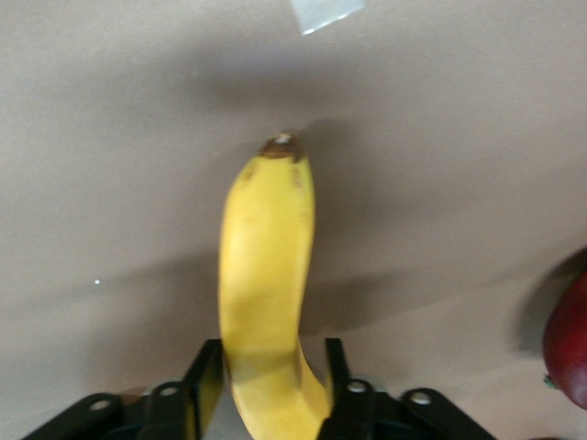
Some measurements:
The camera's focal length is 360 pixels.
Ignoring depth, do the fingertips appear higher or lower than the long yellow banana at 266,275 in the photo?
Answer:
In the photo, the fingertips appear lower than the long yellow banana at 266,275.
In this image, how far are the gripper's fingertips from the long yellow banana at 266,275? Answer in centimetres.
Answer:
It measures 5.9 cm.
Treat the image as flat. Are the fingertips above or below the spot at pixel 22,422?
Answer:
The fingertips appear above the spot at pixel 22,422 in the image.
